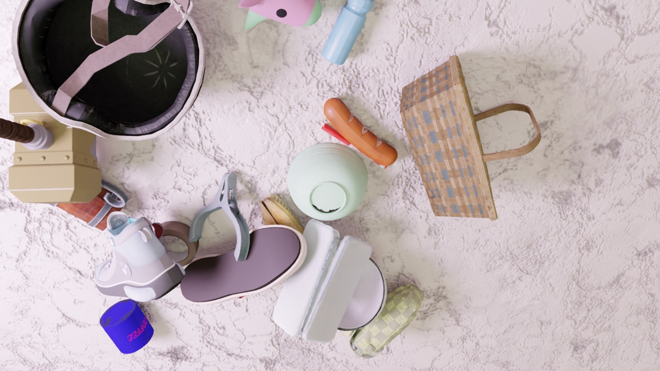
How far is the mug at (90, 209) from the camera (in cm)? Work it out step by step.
Opposite edges: (53, 203), (102, 230)
Physical size ≈ 10.0 cm
Size in the image = √((102 − 53)² + (230 − 203)²) = 56 px
Focal length ≈ 470 px
Depth = focal length × physical size / size in the image = 470 × 10.0 / 56 = 83.9 cm
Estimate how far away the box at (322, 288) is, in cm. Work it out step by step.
Opposite edges: (336, 230), (289, 334)
Physical size ≈ 21.4 cm
Size in the image = √((336 − 289)² + (334 − 230)²) = 114 px
Depth = focal length × physical size / size in the image = 470 × 21.4 / 114 = 88.2 cm
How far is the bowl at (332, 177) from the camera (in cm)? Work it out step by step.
Opposite edges: (286, 180), (368, 180)
Physical size ≈ 14.7 cm
Size in the image = 368 − 286 = 82 px
Depth = focal length × physical size / size in the image = 470 × 14.7 / 82 = 84.3 cm
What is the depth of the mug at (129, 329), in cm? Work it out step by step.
Opposite edges: (112, 305), (143, 346)
Physical size ≈ 11.2 cm
Size in the image = √((143 − 112)² + (346 − 305)²) = 51 px
Depth = focal length × physical size / size in the image = 470 × 11.2 / 51 = 103.2 cm
